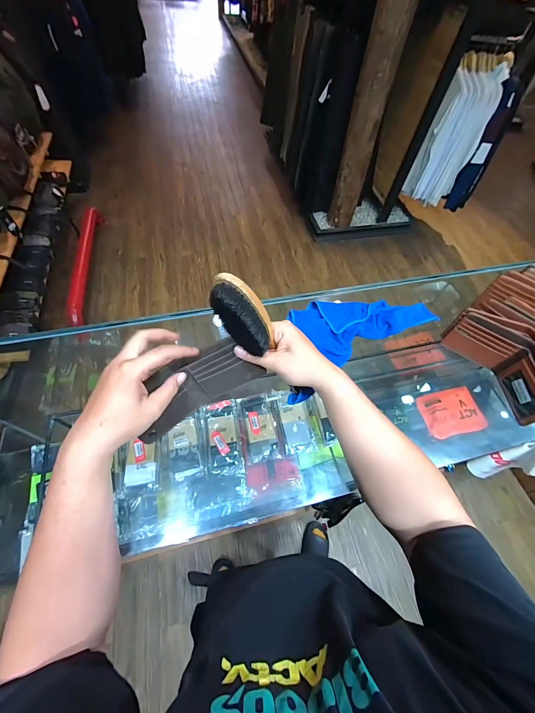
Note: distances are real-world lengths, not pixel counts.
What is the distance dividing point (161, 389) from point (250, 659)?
30.7cm

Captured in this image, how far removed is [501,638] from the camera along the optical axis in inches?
9.36

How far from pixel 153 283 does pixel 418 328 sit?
6.706 ft

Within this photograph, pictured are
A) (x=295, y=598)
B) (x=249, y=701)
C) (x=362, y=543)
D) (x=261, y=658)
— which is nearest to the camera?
(x=249, y=701)

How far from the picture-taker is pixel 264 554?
4.675ft

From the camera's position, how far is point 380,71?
1836 millimetres

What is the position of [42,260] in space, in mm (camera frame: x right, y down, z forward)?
(-1444, -619, 1835)

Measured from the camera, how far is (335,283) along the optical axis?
2.603 meters

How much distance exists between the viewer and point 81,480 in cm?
31.7

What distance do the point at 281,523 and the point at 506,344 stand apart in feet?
4.474

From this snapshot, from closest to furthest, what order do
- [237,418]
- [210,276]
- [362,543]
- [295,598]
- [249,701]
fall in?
[249,701]
[295,598]
[237,418]
[362,543]
[210,276]

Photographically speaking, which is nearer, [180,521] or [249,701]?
[249,701]

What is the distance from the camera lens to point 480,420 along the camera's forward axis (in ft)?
4.454

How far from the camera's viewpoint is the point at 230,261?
248.2cm

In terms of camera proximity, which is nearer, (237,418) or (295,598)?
(295,598)

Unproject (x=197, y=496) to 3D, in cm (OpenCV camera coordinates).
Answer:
(-24.4, 48.9, 100.0)

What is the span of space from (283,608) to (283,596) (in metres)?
0.021

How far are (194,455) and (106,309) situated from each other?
179.7 cm

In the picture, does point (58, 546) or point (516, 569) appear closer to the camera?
point (58, 546)

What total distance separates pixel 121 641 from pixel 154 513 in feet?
2.612

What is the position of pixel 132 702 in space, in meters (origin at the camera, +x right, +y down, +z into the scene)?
(-0.139, 0.357, 0.294)

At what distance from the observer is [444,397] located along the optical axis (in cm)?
142.0

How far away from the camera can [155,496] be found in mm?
977
